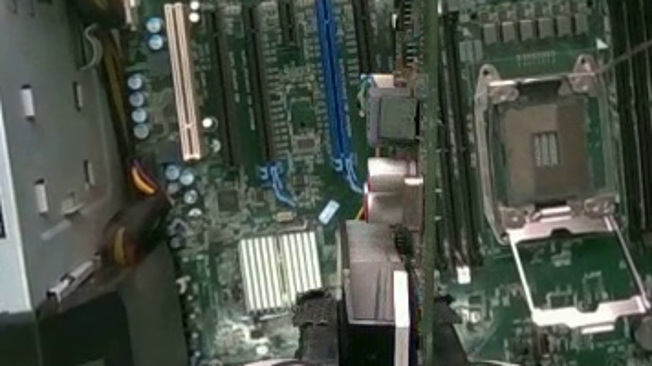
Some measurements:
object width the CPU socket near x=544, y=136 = 77 mm
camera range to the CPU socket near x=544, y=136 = 409 mm
